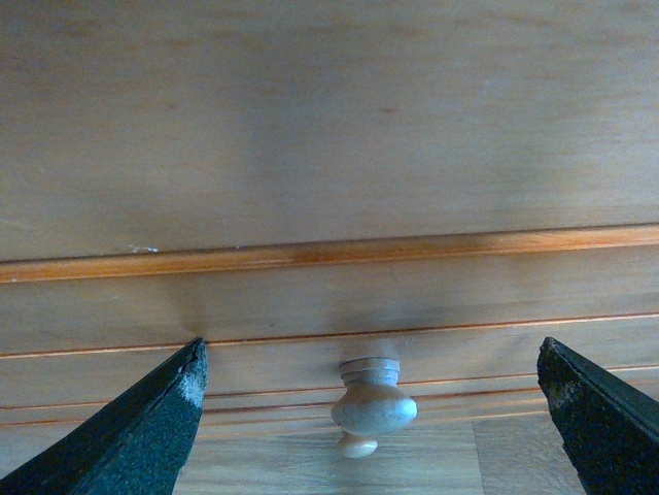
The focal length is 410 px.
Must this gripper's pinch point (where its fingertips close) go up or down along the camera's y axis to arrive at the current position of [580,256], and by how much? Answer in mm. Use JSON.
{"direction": "up", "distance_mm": 22}

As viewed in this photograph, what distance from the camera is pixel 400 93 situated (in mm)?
46

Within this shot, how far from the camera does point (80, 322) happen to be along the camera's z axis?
8.6cm

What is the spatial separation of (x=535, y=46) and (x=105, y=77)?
1.79 inches

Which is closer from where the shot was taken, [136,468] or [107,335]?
[136,468]

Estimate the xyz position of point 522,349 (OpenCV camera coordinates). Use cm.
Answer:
(5.7, 2.9, 12.1)

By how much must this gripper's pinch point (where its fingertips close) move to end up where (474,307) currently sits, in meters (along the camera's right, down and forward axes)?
(0.024, -0.010, -0.009)

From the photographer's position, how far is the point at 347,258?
6.7 cm

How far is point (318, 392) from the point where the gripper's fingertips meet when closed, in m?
0.063

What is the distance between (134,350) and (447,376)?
0.336 feet

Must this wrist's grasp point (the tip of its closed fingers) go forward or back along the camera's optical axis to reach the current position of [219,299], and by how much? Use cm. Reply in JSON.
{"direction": "back", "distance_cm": 2.0}

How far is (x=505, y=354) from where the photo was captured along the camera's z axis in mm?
124

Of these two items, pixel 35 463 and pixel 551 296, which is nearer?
pixel 35 463

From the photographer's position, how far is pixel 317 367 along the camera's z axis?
127 mm

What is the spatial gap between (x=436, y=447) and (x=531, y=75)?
431 millimetres

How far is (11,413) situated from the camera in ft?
0.499

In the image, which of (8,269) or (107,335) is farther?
(107,335)

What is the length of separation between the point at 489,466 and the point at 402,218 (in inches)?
16.88

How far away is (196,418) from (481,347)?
3.09 inches

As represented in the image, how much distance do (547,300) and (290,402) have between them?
0.113m

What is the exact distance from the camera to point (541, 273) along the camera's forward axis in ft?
0.255

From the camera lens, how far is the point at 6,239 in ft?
0.203

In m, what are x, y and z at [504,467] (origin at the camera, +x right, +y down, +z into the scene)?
(0.171, 0.212, 0.400)

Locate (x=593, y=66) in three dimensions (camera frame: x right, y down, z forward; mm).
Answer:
(29, -21, 45)

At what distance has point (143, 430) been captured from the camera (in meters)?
0.072
